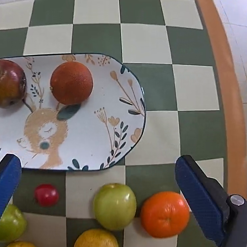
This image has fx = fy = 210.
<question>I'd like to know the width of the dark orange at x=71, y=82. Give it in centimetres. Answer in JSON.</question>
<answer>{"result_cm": 5.3}</answer>
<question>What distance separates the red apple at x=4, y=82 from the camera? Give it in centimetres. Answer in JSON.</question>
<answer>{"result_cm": 23.8}</answer>
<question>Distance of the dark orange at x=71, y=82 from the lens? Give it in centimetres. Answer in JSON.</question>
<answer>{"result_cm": 24.3}</answer>
